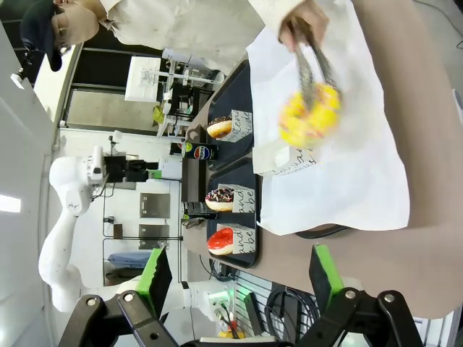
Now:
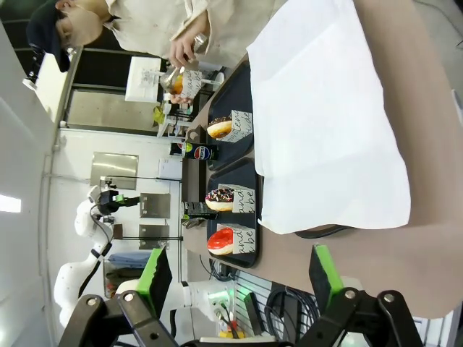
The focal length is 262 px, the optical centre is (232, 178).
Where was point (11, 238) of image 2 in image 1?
[11, 238]
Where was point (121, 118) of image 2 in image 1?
[120, 118]
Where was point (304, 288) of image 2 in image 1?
[304, 288]
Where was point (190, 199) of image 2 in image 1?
[190, 199]
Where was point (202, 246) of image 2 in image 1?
[202, 246]
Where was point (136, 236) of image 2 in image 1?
[136, 236]
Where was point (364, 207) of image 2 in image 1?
[365, 207]
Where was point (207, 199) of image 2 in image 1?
[207, 199]
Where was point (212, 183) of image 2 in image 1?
[212, 183]
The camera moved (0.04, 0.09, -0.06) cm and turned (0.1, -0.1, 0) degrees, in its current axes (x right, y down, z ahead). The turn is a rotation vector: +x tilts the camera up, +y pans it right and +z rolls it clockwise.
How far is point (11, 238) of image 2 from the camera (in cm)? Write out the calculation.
In image 1: (11, 238)
Lens distortion: too large to triangulate
Estimated depth ≈ 239.4 cm
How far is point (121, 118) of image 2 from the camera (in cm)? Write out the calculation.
In image 1: (120, 118)
Lens distortion: too large to triangulate
Estimated depth ≈ 423.3 cm
